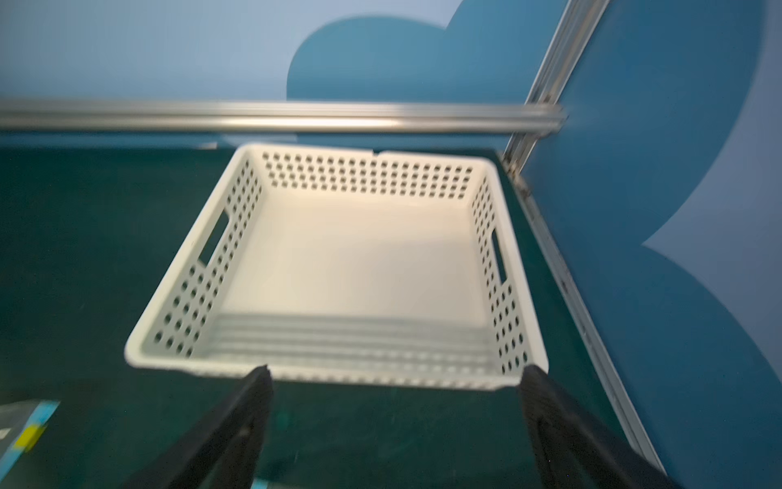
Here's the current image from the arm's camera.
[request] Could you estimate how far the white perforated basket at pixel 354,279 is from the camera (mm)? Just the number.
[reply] 347
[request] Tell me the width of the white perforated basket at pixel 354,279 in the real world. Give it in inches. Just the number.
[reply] 13.7
